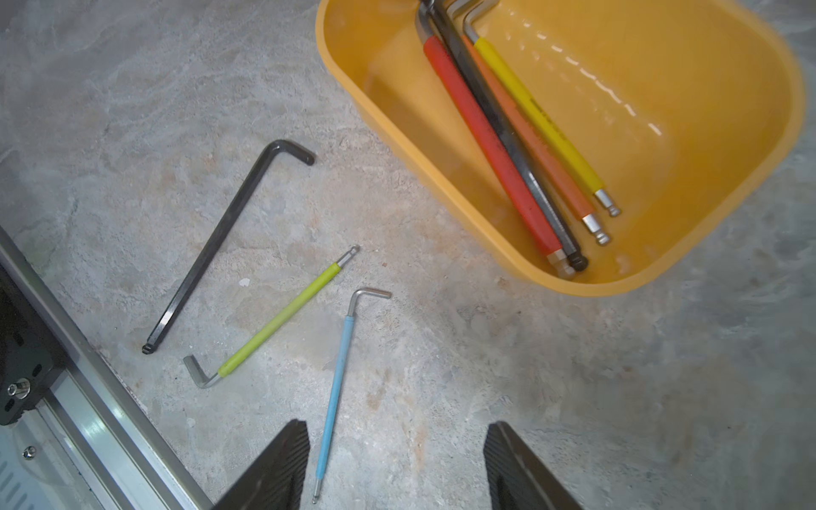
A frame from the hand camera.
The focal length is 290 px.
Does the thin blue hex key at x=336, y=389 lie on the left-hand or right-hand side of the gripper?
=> Left.
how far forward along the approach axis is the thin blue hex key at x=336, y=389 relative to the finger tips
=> 0.089 m.
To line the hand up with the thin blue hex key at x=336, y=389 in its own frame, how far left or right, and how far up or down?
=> 0.047 m left, then 0.083 m down.
